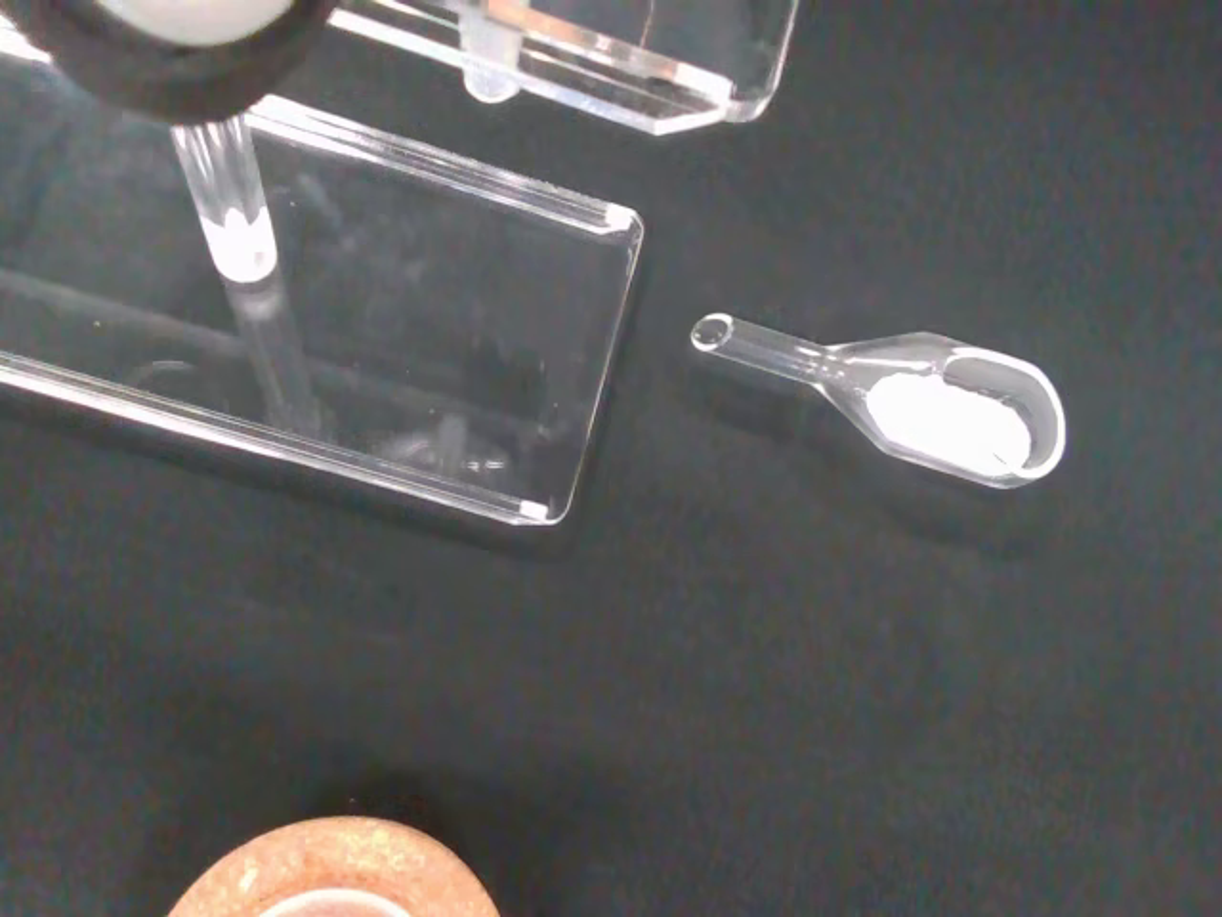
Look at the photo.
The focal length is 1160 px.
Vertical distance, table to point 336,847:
3 cm.
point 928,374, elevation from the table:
2 cm.
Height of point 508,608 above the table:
0 cm.
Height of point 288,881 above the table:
3 cm.
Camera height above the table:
29 cm.
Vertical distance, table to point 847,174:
0 cm.
